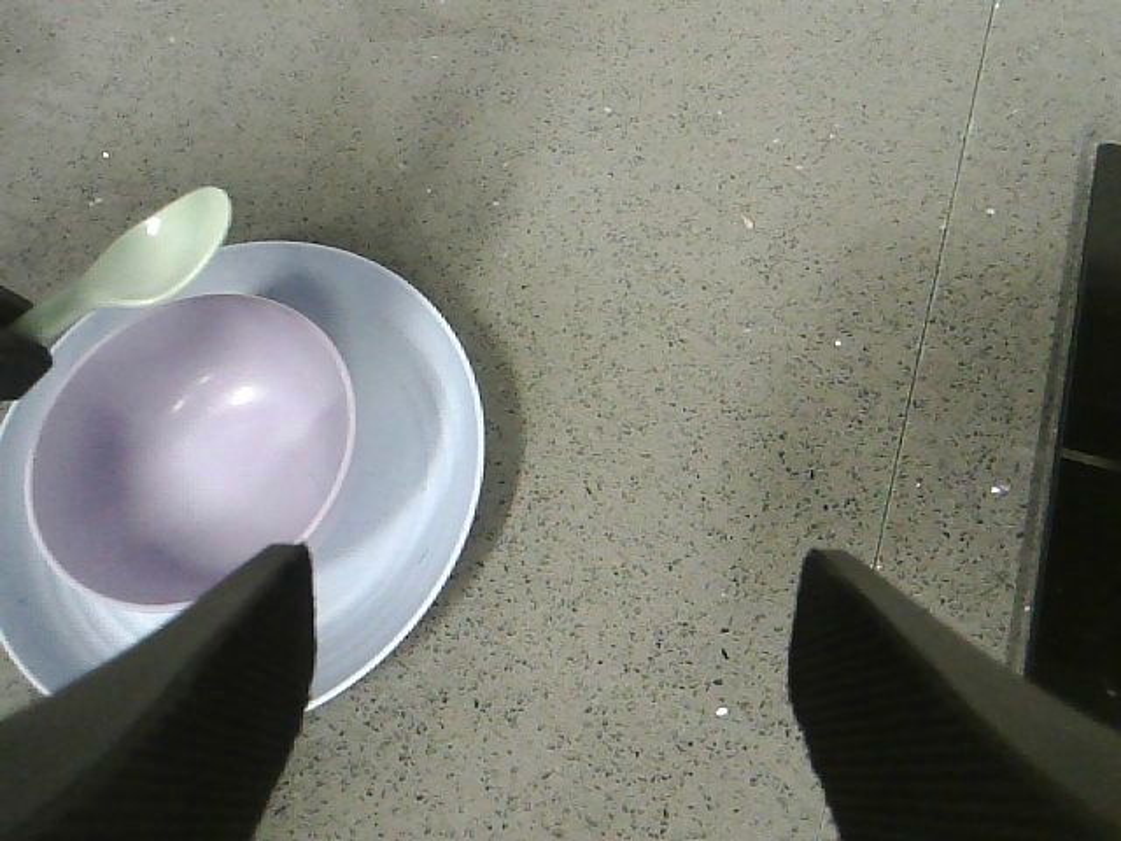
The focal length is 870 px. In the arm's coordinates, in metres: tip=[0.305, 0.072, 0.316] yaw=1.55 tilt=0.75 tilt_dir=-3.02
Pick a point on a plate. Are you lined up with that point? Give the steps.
Plate: pixel (387, 544)
Where the gripper would land if it went straight down: (627, 692)
Gap right in the picture: about -0.101 m
Gap up in the picture: about 0.059 m
Picture right, in the arm's axes = (cos(yaw), sin(yaw)) = (cos(1.55), sin(1.55)) = (0.021, 1.000)
Picture up, in the arm's axes = (-sin(yaw), cos(yaw)) = (-1.000, 0.021)
Move = gap right * picture right + gap up * picture up = -0.101 * (0.021, 1.000) + 0.059 * (-1.000, 0.021) = (-0.061, -0.100) m
New position = tip + move = (0.305, 0.072) + (-0.061, -0.100) = (0.244, -0.028) m
Length of the move = sqrt((-0.061)^2 + (-0.100)^2) = 0.117 m
Lined up (within 0.02 m)? 0.117 >= 0.02, so no
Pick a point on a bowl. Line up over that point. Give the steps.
Bowl: pixel (197, 438)
Where the gripper would land if it went straight down: (627, 692)
Gap right in the picture: about -0.194 m
Gap up in the picture: about 0.109 m
Picture right, in the arm's axes = (cos(yaw), sin(yaw)) = (cos(1.55), sin(1.55)) = (0.021, 1.000)
Picture up, in the arm's axes = (-sin(yaw), cos(yaw)) = (-1.000, 0.021)
Move = gap right * picture right + gap up * picture up = -0.194 * (0.021, 1.000) + 0.109 * (-1.000, 0.021) = (-0.113, -0.192) m
New position = tip + move = (0.305, 0.072) + (-0.113, -0.192) = (0.192, -0.120) m
Length of the move = sqrt((-0.113)^2 + (-0.192)^2) = 0.223 m
Lined up before the move (within 0.02 m)? 0.223 >= 0.02, so no
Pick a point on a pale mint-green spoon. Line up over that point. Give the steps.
Pale mint-green spoon: pixel (158, 254)
Where the gripper would land if it went straight down: (627, 692)
Gap right in the picture: about -0.153 m
Gap up in the picture: about 0.136 m
Picture right, in the arm's axes = (cos(yaw), sin(yaw)) = (cos(1.55), sin(1.55)) = (0.021, 1.000)
Picture up, in the arm's axes = (-sin(yaw), cos(yaw)) = (-1.000, 0.021)
Move = gap right * picture right + gap up * picture up = -0.153 * (0.021, 1.000) + 0.136 * (-1.000, 0.021) = (-0.139, -0.150) m
New position = tip + move = (0.305, 0.072) + (-0.139, -0.150) = (0.166, -0.078) m
Length of the move = sqrt((-0.139)^2 + (-0.150)^2) = 0.205 m
Lined up before the move (within 0.02 m)? 0.205 >= 0.02, so no
